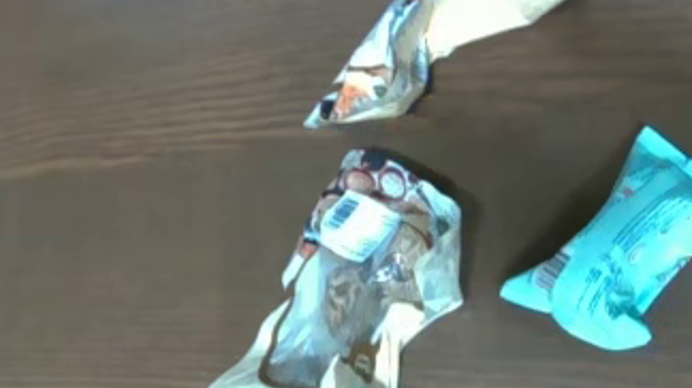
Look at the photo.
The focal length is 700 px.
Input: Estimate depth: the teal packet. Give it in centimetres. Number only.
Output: 34.9
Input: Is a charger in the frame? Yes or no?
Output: No.
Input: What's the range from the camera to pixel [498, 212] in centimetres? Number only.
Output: 42.4
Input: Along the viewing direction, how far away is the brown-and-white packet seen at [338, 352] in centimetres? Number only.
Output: 38.3
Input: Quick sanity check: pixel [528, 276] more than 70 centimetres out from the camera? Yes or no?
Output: No.
